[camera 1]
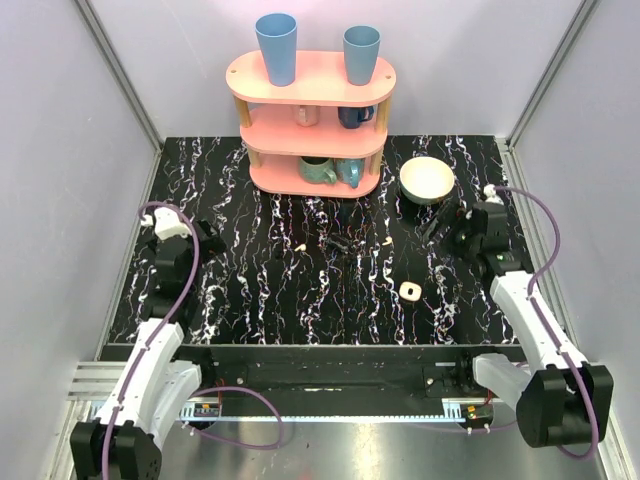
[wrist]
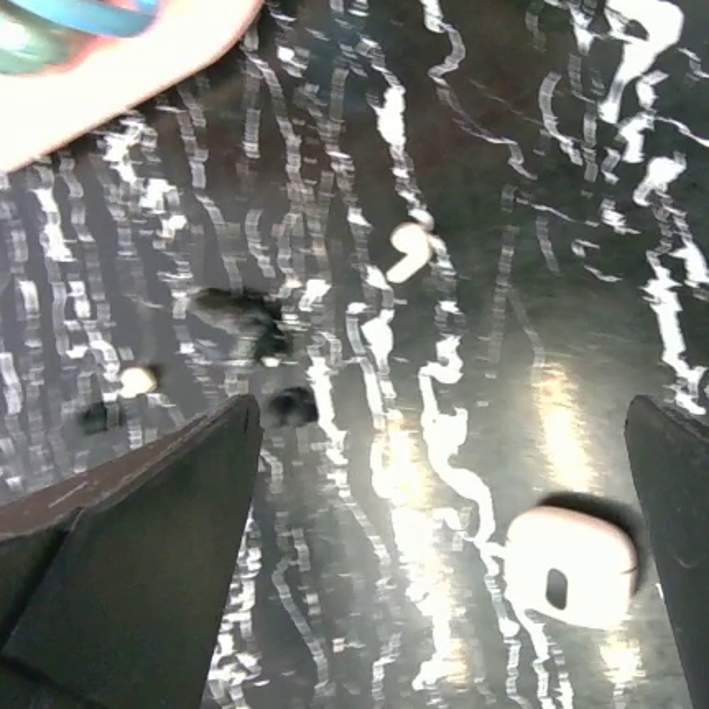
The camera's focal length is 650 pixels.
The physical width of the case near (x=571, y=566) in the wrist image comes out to 55 mm.
